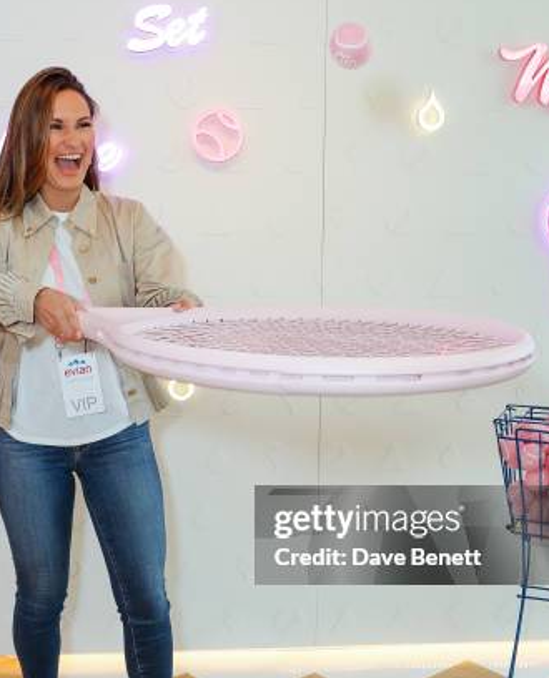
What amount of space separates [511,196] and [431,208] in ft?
0.70

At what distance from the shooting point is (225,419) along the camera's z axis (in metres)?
2.54

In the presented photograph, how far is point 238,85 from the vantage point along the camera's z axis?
2.43 m

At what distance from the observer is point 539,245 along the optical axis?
258 cm

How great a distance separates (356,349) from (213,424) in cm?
117

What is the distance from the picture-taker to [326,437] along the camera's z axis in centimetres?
258

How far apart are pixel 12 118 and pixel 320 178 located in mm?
866

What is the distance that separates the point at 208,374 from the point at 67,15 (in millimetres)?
1401

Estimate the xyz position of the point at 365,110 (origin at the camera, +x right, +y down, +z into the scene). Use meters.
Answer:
(0.23, -0.57, 2.47)

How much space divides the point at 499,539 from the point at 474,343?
4.34ft

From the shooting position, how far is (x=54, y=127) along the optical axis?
6.08 ft

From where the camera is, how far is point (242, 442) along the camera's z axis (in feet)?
8.40

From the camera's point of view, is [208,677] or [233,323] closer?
[233,323]

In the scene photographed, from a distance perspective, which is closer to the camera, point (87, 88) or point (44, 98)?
point (44, 98)

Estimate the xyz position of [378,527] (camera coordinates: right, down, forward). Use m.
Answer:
(0.28, 0.51, 2.66)

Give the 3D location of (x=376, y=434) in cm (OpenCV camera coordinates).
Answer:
(27, 25, 260)

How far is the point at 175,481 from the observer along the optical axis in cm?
256

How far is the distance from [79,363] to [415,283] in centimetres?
103

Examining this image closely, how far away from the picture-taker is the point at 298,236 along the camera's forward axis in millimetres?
2495

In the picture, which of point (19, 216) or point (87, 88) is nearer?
point (19, 216)

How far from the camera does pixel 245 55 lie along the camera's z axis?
2.42 m
